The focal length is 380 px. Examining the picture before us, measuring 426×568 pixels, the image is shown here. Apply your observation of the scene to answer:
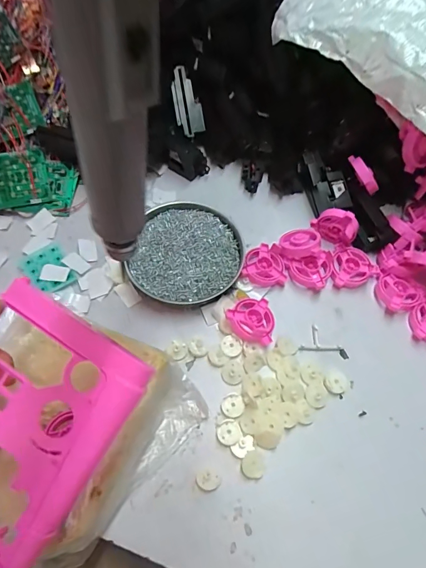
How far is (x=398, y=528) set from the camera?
33.7 centimetres

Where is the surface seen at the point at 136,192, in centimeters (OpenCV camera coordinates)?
(-4.6, -5.6, 22.9)

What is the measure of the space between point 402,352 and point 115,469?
0.31 metres

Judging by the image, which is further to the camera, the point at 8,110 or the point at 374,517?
the point at 8,110

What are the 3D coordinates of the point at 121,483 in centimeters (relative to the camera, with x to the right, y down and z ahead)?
(-7.6, 16.7, 31.6)

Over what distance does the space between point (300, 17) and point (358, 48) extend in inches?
3.20

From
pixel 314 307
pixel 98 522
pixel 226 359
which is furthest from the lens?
pixel 314 307

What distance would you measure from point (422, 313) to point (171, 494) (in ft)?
1.08

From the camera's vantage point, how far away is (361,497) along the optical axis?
347mm

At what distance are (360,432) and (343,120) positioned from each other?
357mm

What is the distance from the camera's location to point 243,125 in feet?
1.70

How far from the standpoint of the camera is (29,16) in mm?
489

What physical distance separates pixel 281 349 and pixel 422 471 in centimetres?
17.1

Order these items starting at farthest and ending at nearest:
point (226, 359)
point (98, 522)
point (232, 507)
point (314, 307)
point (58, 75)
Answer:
point (58, 75), point (314, 307), point (226, 359), point (232, 507), point (98, 522)

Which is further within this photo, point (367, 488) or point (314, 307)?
point (314, 307)

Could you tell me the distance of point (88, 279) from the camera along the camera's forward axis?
43.2 cm

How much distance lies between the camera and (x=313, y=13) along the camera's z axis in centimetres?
41.4

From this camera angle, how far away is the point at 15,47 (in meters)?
0.47

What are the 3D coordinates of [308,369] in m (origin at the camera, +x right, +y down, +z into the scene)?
(0.100, 0.090, 0.395)

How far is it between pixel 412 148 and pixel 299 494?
387 mm

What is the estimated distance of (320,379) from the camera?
391mm

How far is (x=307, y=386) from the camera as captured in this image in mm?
386
